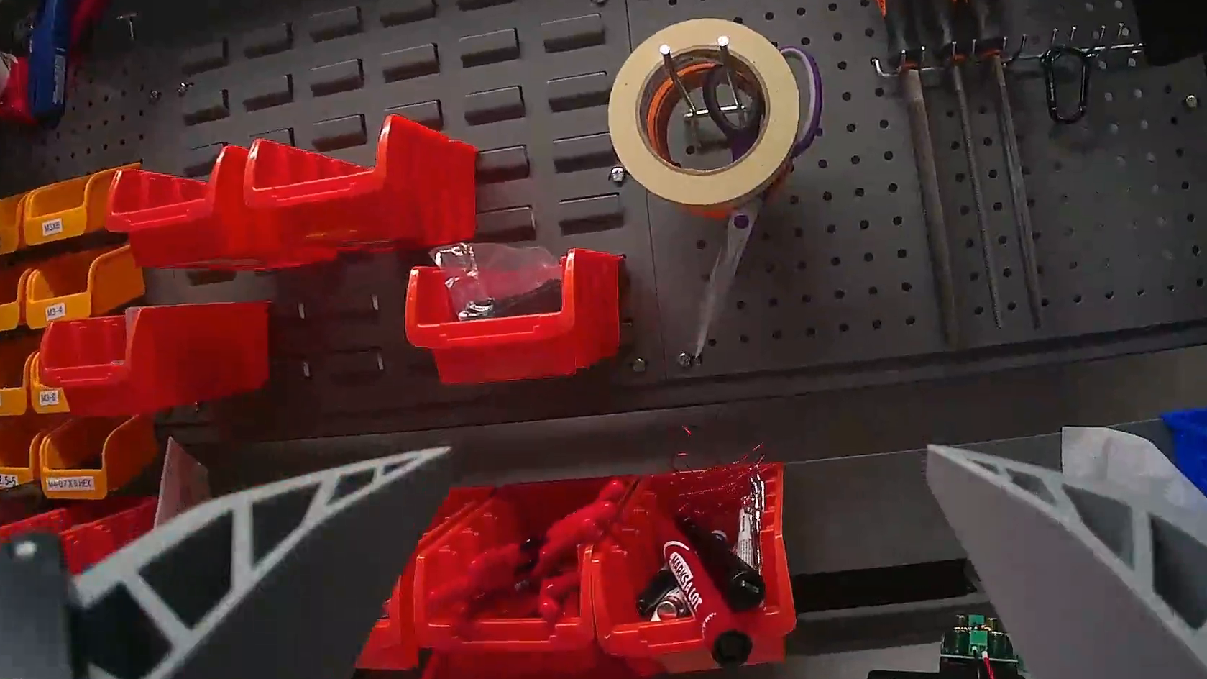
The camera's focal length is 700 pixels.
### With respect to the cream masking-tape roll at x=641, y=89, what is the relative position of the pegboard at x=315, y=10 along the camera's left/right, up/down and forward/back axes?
left: 31.0 centimetres, then up: 12.6 centimetres, then forward: 17.9 centimetres

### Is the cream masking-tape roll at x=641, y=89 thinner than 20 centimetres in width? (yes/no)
yes

